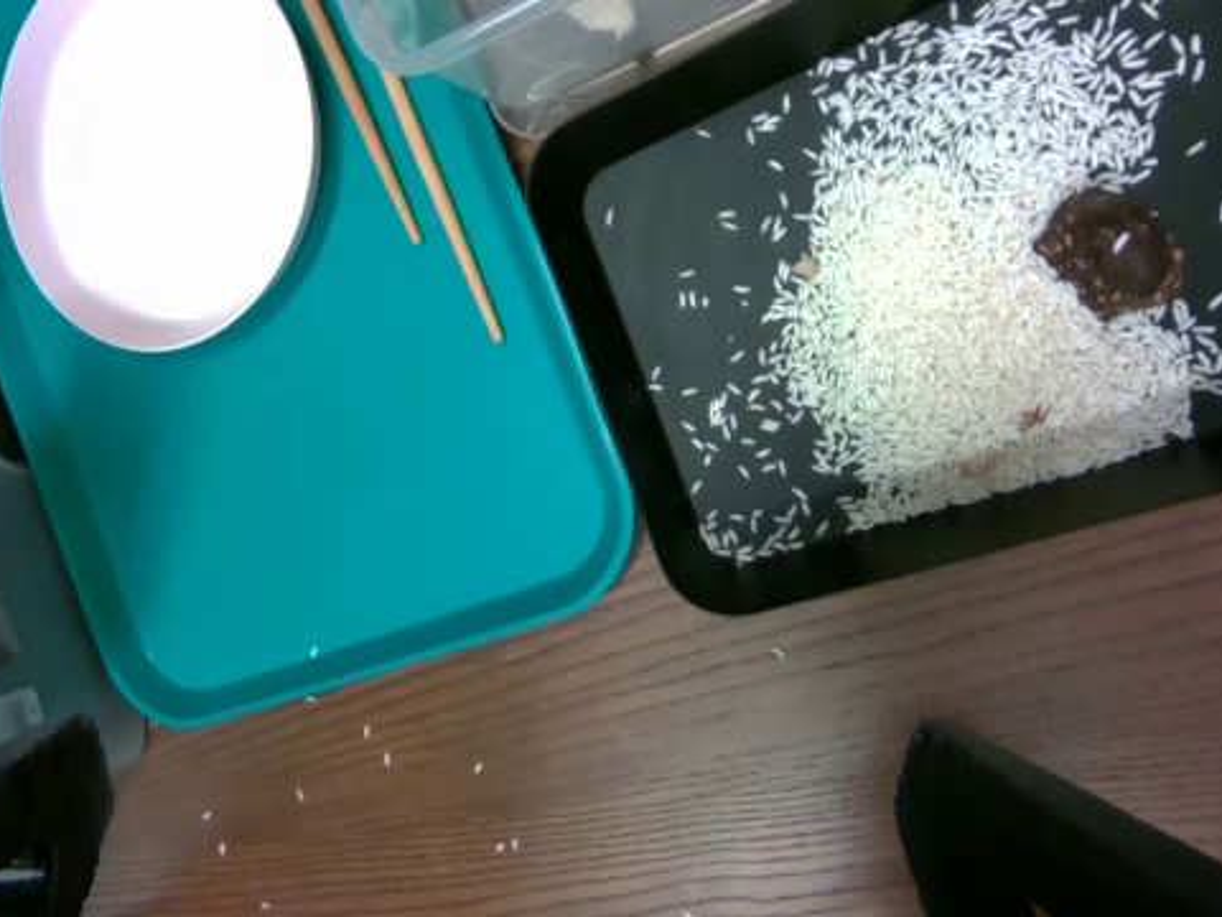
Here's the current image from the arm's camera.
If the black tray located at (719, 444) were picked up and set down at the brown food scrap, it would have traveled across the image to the right.
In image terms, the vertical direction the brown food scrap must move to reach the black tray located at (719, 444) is down.
